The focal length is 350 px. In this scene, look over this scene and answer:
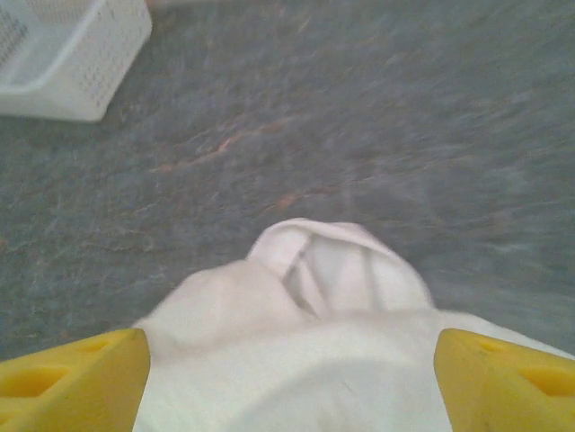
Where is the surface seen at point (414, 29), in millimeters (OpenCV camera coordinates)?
(145, -215, 409)

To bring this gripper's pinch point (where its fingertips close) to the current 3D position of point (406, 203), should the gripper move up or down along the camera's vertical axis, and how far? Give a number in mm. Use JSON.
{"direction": "up", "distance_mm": 44}

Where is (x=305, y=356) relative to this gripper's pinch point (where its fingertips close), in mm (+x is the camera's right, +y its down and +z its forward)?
(9, 55, 128)

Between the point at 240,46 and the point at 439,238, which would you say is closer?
the point at 439,238

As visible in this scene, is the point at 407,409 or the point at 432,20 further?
the point at 432,20

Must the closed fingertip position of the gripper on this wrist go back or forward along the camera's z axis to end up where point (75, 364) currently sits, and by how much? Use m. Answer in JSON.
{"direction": "back", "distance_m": 0.023}

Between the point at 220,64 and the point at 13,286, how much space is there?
14.75 inches

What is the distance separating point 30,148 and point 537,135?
2.087 ft

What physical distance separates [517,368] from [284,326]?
0.628ft

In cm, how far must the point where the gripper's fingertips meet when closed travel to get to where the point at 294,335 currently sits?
14.2

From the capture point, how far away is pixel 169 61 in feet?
1.67

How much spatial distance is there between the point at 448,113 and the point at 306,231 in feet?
0.62

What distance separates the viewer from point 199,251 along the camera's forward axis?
0.36 metres

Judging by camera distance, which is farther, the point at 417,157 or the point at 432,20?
the point at 432,20

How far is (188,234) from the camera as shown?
372 millimetres

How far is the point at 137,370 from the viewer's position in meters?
0.09

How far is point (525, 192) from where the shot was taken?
0.979 ft

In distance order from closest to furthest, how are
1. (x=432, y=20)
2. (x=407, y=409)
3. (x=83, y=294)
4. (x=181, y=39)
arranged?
(x=407, y=409) < (x=83, y=294) < (x=432, y=20) < (x=181, y=39)

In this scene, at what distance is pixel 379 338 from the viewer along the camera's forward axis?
228 mm

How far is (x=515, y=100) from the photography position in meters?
0.34

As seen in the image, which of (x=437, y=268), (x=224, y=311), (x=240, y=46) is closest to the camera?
(x=224, y=311)

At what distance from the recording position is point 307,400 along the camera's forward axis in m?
0.22

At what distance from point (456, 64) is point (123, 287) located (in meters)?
0.42

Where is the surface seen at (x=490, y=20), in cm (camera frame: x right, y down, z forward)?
(22.1, -21.3, 38.5)

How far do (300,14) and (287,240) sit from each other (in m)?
0.33

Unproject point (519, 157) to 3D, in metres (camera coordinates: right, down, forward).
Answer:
(0.205, -0.049, 0.312)

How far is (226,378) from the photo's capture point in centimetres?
22.6
